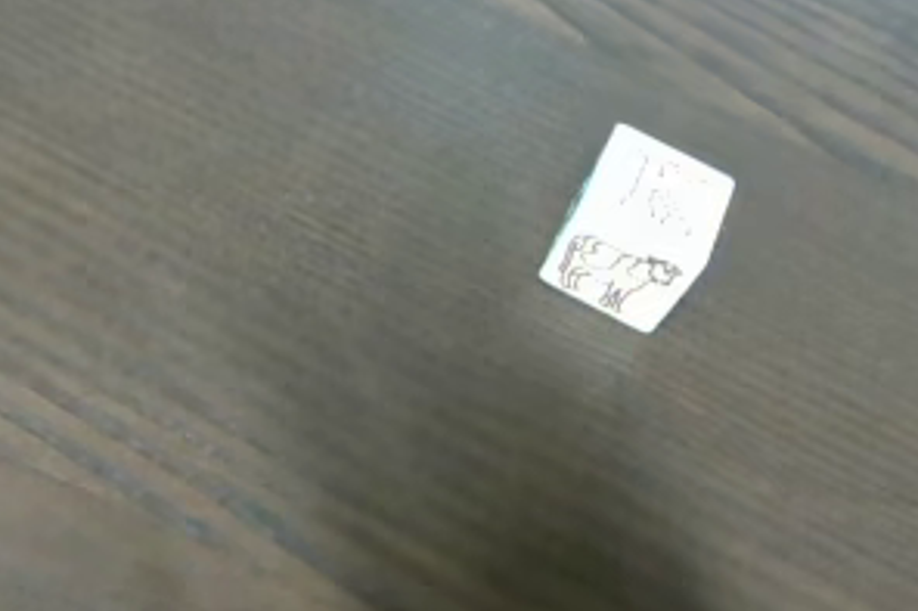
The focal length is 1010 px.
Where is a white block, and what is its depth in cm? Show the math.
Location: (643, 224)
Opposite edges: (603, 308), (681, 152)
Apparent size = √((681 − 603)² + (308 − 152)²) = 174 px
Actual size ≈ 3.9 cm
Distance = focal length × actual size / apparent size = 1010 × 3.9 / 174 = 22.6 cm
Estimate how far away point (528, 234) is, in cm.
24.8
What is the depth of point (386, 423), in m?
0.214
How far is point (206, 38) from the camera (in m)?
0.257
